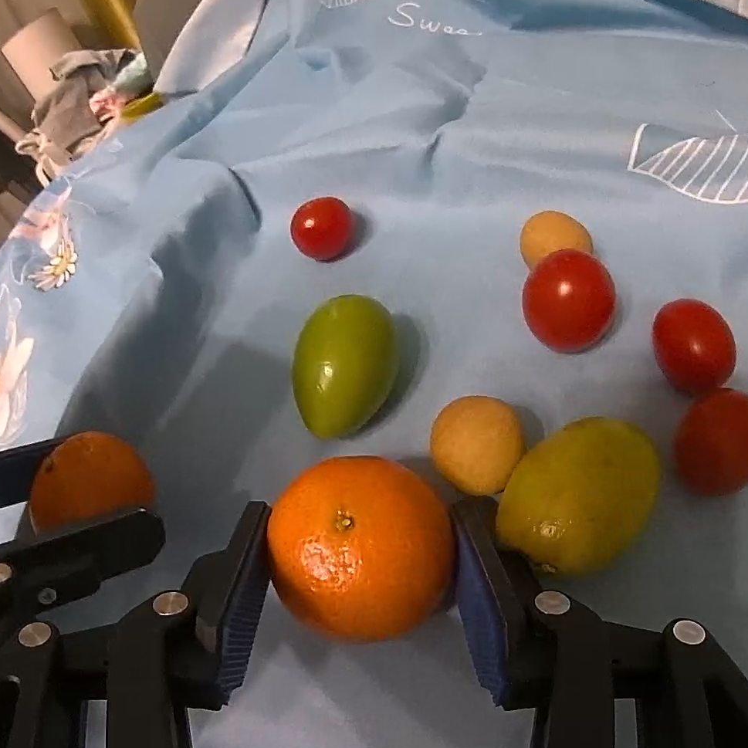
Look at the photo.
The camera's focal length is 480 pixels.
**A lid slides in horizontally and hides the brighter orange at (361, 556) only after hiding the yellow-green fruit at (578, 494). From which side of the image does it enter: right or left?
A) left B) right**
B)

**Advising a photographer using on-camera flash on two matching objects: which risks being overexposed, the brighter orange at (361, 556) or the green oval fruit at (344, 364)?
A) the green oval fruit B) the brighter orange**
B)

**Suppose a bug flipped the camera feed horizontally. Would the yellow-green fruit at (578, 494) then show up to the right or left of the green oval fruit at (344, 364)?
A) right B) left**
B)

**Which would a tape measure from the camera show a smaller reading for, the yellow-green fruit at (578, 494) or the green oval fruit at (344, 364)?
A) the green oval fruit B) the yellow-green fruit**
B)

